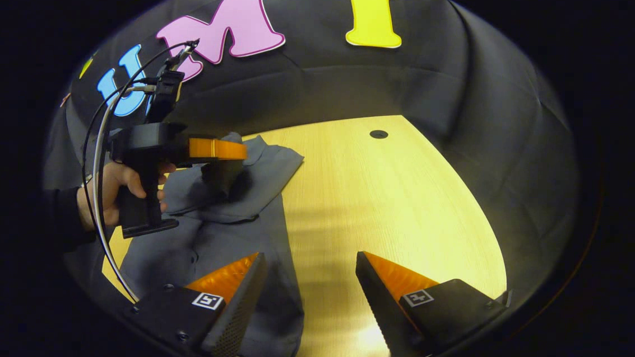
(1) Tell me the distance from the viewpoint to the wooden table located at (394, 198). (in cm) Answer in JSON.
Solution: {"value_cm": 31.2}
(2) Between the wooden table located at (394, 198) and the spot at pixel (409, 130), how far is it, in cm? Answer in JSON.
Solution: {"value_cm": 30.8}
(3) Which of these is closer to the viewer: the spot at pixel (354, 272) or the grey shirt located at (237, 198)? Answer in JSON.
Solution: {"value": "spot at pixel (354, 272)"}
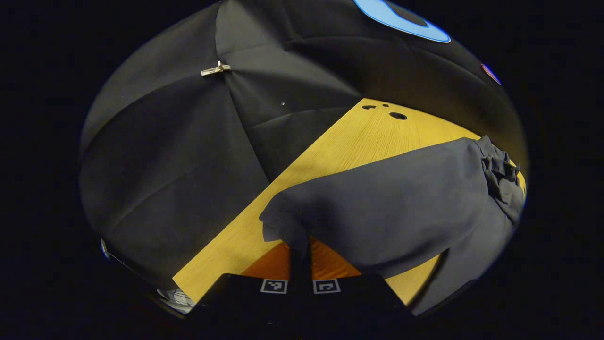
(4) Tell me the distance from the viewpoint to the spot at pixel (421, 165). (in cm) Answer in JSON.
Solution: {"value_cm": 18.1}
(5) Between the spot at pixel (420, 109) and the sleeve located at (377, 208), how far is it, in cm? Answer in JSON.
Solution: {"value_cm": 47.8}
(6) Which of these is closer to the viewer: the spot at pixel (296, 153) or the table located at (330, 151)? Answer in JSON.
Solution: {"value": "table located at (330, 151)"}
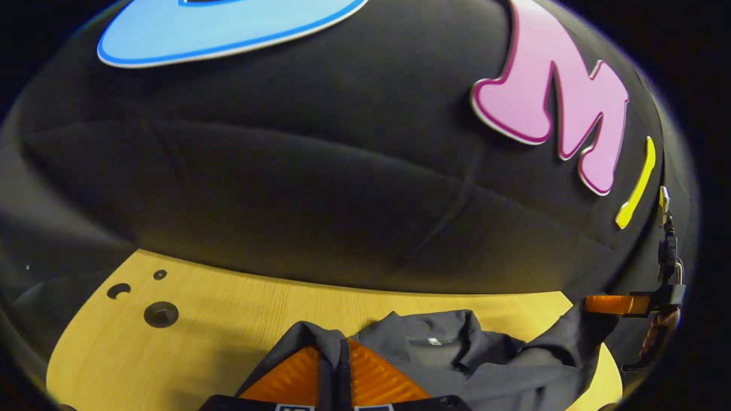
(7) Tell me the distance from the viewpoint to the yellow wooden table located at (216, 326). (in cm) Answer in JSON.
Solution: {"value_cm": 21.8}
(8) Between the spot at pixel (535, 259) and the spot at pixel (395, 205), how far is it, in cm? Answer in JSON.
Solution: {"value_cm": 30.7}
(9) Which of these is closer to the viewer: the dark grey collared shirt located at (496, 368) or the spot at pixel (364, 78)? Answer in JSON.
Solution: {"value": "spot at pixel (364, 78)"}
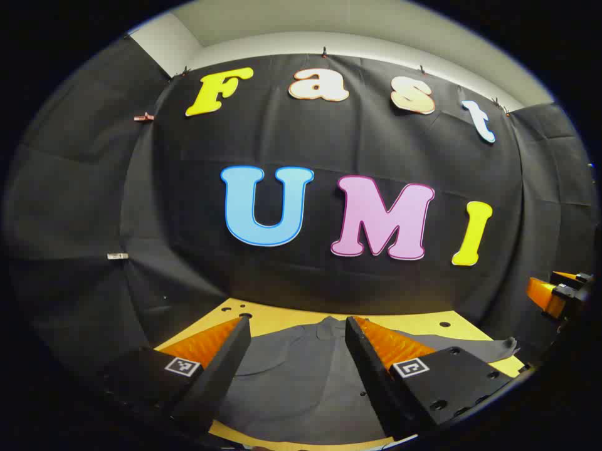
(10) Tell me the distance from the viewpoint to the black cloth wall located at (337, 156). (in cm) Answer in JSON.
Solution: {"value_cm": 62.1}
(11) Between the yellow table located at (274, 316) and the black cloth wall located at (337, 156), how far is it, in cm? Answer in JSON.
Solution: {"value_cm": 68.5}
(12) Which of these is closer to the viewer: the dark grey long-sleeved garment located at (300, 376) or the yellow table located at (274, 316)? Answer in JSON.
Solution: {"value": "dark grey long-sleeved garment"}
